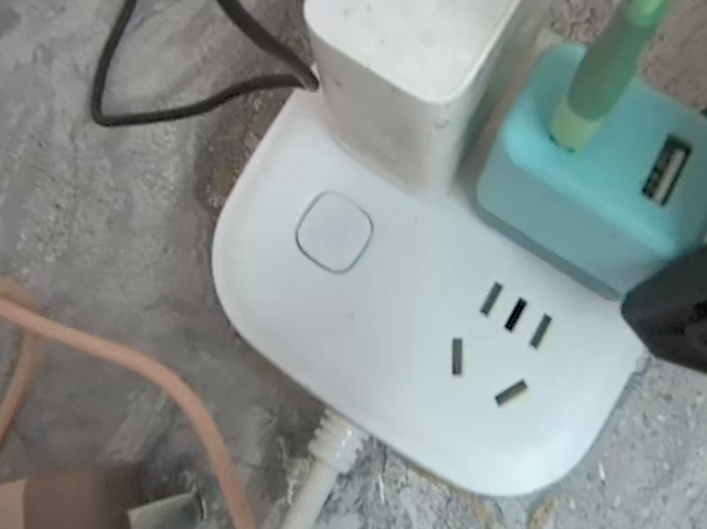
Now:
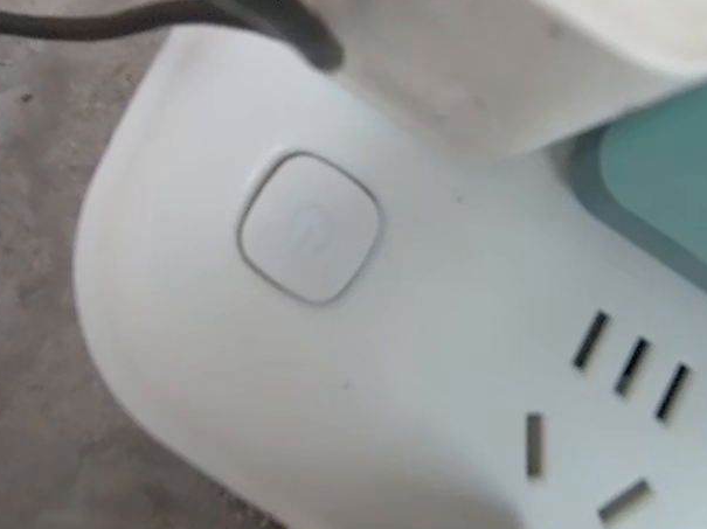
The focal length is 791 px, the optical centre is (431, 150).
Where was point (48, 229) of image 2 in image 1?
[121, 187]
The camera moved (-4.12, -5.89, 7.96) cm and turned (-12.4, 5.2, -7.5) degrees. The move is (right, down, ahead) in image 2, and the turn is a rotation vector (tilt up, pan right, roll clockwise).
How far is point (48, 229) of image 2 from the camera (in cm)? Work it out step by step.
In image 1: (121, 187)
Lens distortion: small
Corrected for the turn = (121, 187) rotated by (12.4, -5.2, 7.5) degrees = (37, -36)
Disparity in y = -36 − 229 = -265 px
Pixels from centre = -36 − 150 = -186 px
Depth = (focal length × move down − pixels from centre × move ahead) ÷ disparity = (791 × (-5.89) − (-186) × 7.96) ÷ (-265) = (-4658.99 − (-1480.56)) ÷ (-265) = -3178.43 ÷ (-265) = 12.0 cm
